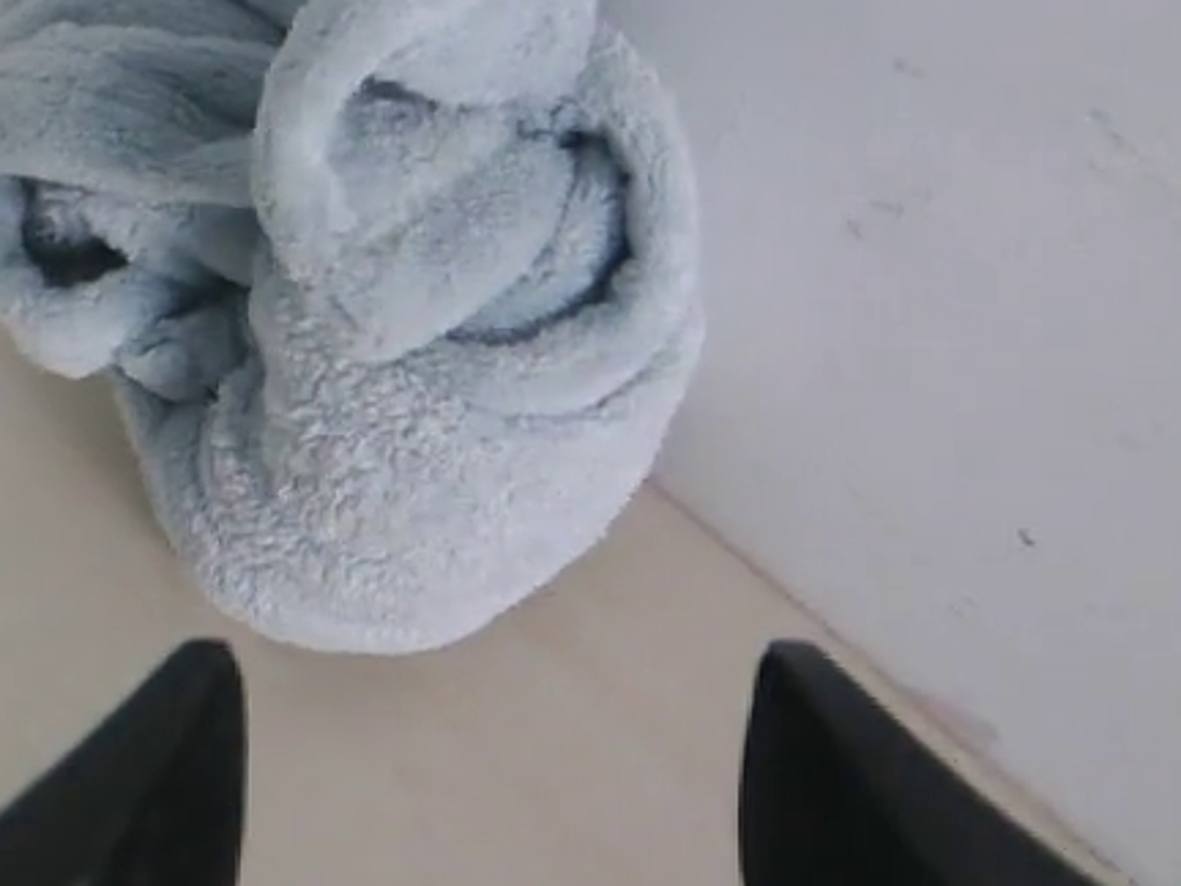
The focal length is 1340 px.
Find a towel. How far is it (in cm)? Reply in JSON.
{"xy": [307, 154], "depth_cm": 20.2}
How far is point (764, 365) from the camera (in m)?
0.317
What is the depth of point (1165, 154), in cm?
22.8
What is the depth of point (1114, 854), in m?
0.308
